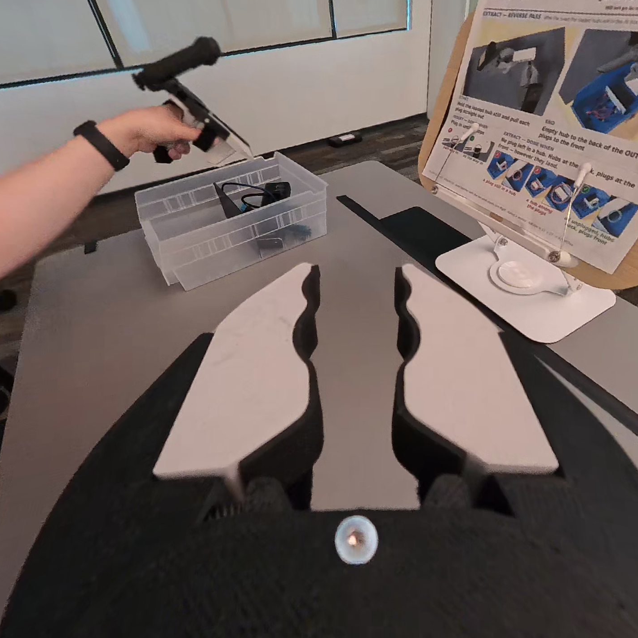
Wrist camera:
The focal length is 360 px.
[request] Camera distance of the black wristband at x=101, y=146?
[reply] 20.6 inches.
[request] Out of the instruction sheet at x=608, y=67 and the hub at x=274, y=190, which one is the farther away?
[reply] The hub.
[request] The grey table at x=94, y=304 — depth?
[reply] 24.6 inches.
[request] distance from camera to pixel x=538, y=52?
[reply] 12.9 inches.
[request] How far is pixel x=253, y=174 from the instruction sheet at x=608, y=67?
[reply] 24.1 inches.
[request] What distance separates the white stand at x=533, y=304 from the camera?
[reply] 18.7 inches.
[request] Estimate the distance that separates the bin at x=229, y=230 and the black wristband at x=101, y=146.
[reply] 7.8 inches.
[request] Depth reading at pixel x=253, y=174?
[reply] 29.3 inches.
